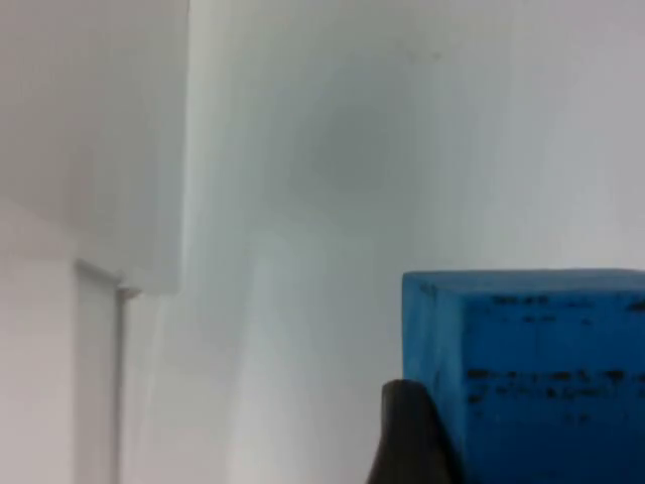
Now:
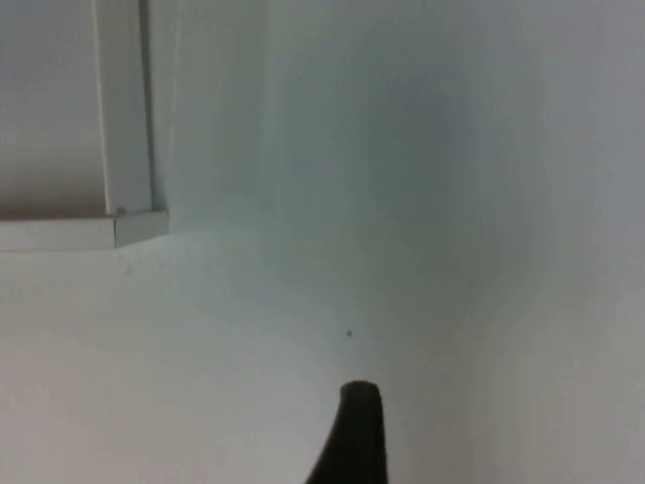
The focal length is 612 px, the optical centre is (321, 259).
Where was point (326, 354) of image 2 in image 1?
out of view
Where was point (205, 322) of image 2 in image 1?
out of view
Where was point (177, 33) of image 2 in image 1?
[147, 371]
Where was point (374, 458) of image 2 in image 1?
on the gripper
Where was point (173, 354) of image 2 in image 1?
out of view
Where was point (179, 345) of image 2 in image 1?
out of view
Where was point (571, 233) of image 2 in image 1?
out of view
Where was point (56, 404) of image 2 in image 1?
out of view
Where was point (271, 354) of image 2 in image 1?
out of view
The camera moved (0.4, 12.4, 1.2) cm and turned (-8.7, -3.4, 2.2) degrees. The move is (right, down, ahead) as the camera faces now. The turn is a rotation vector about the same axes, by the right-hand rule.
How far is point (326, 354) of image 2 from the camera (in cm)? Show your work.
Match in image 1: out of view, so can't triangulate
Depth by eye ≈ 30.4 cm
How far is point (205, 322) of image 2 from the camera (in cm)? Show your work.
Match in image 1: out of view, so can't triangulate
Depth by eye ≈ 30.6 cm
